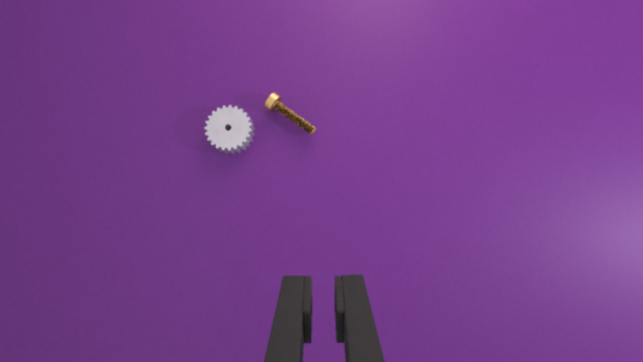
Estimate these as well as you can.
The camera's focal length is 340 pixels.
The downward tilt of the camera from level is 81 degrees.
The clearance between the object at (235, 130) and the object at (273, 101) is 2.0 centimetres.
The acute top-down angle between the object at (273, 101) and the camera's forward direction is 55 degrees.
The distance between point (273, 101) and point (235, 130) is 5.0 centimetres.
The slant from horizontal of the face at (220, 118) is 0 degrees.
